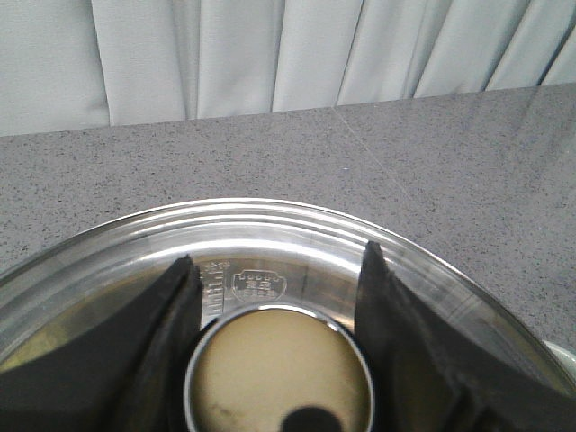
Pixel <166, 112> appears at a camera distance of 50.2 cm.
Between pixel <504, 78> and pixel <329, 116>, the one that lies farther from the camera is pixel <504, 78>.
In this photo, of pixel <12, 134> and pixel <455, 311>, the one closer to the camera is pixel <455, 311>.
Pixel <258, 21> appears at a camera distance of 47.8 cm.
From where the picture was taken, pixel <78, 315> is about 17.7 cm away.
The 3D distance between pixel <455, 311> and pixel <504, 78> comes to 61.1 cm.
